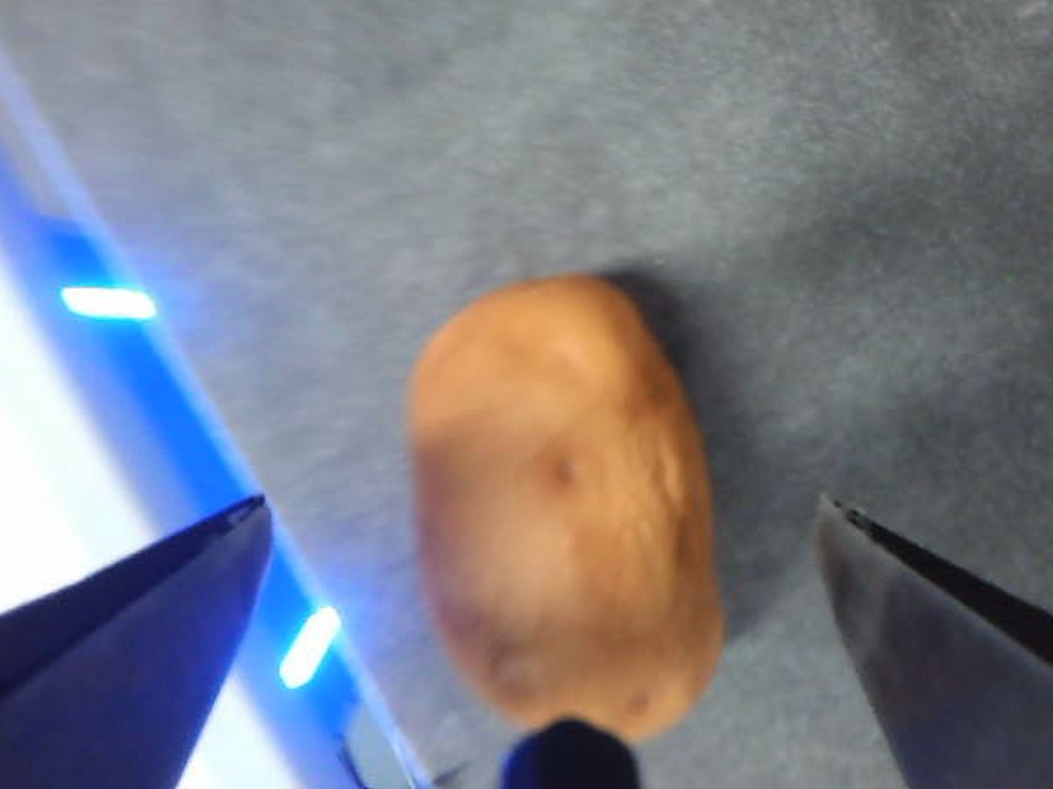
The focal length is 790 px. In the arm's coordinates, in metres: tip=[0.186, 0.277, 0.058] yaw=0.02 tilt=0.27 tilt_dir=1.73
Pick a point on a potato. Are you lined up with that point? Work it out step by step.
Potato: pixel (565, 499)
Where the gripper would land: (560, 508)
Offset right in the picture ≈ 0.000 m
Offset up in the picture ≈ 0.001 m
Picture right, in the arm's axes = (cos(yaw), sin(yaw)) = (cos(0.02), sin(0.02)) = (1.000, 0.020)
Picture up, in the arm's axes = (-sin(yaw), cos(yaw)) = (-0.020, 1.000)
Move = offset right × picture right + offset up × picture up = 0.000 × (1.000, 0.020) + 0.001 × (-0.020, 1.000) = (0.000, 0.001) m
Goal = tip + move = (0.186, 0.277) + (0.000, 0.001) = (0.186, 0.278) m
Length of the move = √(0.000² + 0.001²) = 0.001 m
Lined up (within 0.02 m)? 0.001 < 0.02, so yes
